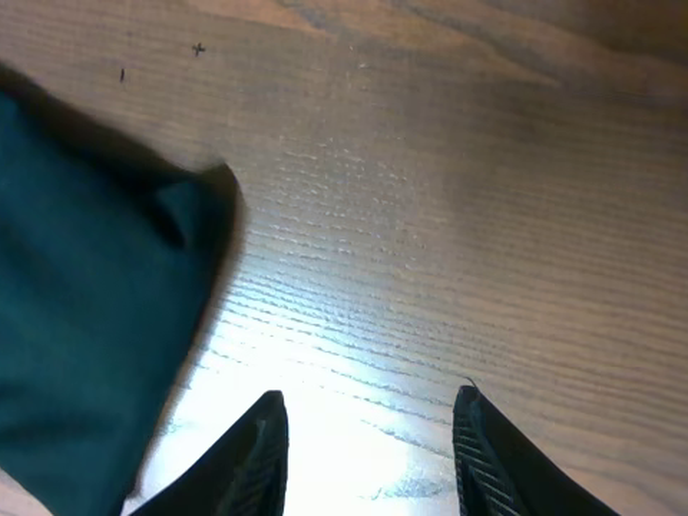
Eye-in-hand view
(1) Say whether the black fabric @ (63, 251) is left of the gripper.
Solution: Yes.
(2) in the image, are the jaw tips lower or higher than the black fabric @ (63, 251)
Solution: Lower.
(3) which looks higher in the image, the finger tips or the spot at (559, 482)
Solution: The finger tips.
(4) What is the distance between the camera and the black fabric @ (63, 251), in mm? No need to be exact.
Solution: 209 millimeters.
